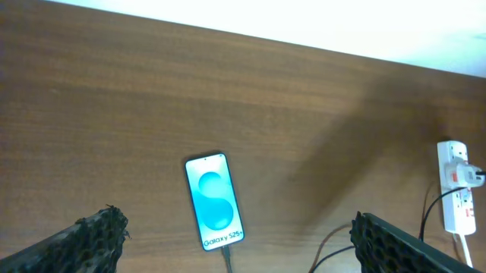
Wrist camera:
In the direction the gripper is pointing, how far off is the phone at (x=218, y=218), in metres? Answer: Still 0.254 metres.
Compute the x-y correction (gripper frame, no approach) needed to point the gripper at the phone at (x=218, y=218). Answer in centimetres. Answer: It's 4.5 centimetres to the left and 24.6 centimetres down.
